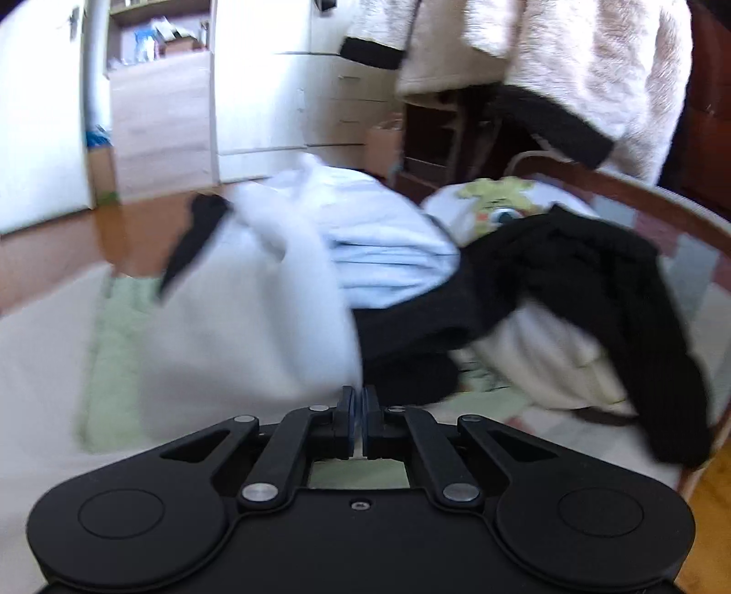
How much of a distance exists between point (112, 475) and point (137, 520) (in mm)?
17

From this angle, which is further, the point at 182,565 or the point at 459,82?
the point at 459,82

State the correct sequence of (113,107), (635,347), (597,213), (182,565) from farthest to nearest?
(113,107) > (597,213) > (635,347) > (182,565)

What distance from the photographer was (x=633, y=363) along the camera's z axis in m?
0.26

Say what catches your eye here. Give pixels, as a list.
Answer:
- shirt [256, 329]
- bed [675, 255]
- coat [570, 60]

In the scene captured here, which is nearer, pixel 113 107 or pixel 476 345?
pixel 476 345

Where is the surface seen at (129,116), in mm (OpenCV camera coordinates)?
(-907, -792, 920)

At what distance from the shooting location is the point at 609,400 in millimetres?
284

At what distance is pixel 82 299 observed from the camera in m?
0.40

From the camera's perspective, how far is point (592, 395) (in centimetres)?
29.4

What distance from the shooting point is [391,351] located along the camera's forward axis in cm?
21.5

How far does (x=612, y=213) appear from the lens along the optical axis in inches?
13.48

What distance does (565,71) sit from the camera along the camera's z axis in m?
0.24

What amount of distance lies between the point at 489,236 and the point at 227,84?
1.25 m

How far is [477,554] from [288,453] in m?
0.05

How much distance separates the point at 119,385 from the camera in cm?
30.4

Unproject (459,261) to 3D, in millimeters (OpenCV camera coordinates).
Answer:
(73, -39, 232)

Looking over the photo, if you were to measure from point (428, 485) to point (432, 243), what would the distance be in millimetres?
181
